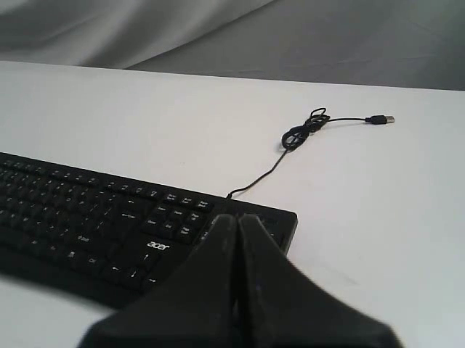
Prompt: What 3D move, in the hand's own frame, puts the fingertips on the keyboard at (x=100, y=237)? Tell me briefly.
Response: Move 127 millimeters left, 119 millimeters down and 201 millimeters forward.

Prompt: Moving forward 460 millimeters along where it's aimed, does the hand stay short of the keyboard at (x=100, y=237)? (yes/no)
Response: no

